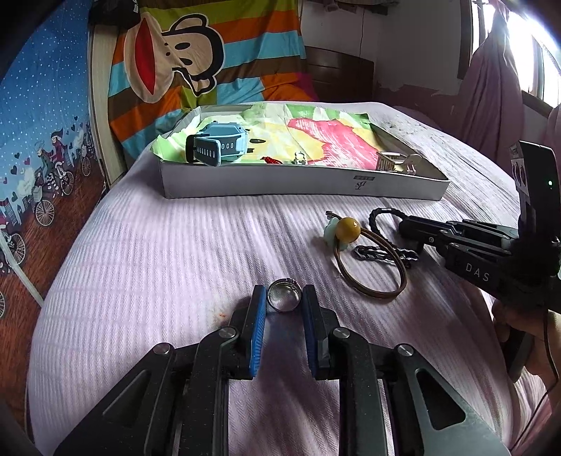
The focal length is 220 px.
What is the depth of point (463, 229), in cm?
15.0
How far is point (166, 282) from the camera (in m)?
0.102
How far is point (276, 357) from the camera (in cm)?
8.9
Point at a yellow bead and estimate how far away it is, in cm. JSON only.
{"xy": [347, 230], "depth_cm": 14.0}
